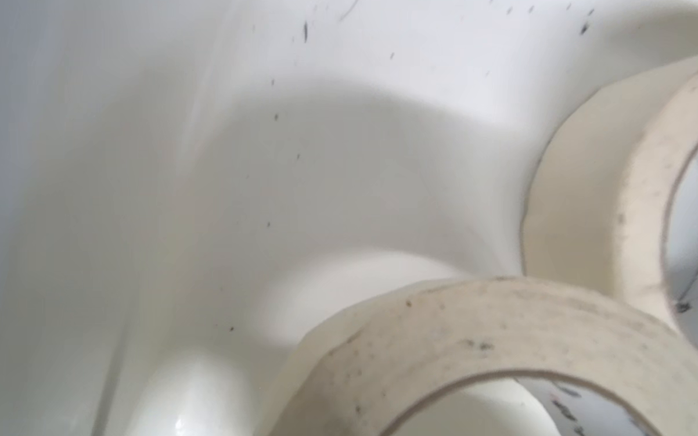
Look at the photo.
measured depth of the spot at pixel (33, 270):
10.7 cm
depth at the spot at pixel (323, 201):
13.7 cm
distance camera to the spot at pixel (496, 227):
16.2 cm
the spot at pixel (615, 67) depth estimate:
17.7 cm
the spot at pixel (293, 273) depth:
13.5 cm
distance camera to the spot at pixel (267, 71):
12.8 cm
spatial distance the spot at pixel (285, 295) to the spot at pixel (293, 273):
0.8 cm
